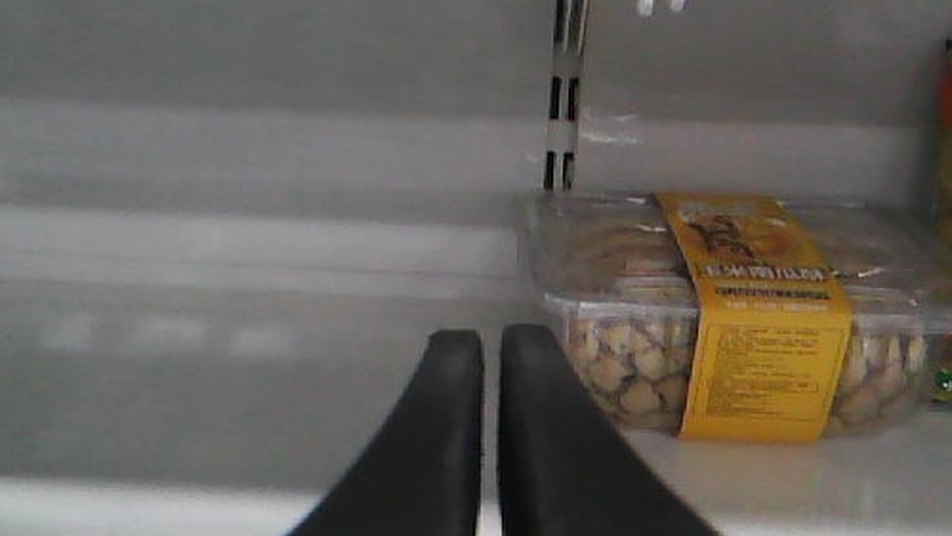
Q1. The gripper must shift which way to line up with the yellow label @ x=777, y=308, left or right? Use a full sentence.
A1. The side of the gripper that the yellow label @ x=777, y=308 is on is the right.

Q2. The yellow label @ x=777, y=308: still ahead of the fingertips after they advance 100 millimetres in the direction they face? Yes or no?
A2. yes

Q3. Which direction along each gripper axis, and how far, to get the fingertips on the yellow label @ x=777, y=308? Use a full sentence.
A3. The TCP reaches the yellow label @ x=777, y=308 after a tool-frame translation of 144 millimetres to the right, 159 millimetres down and 296 millimetres forward.

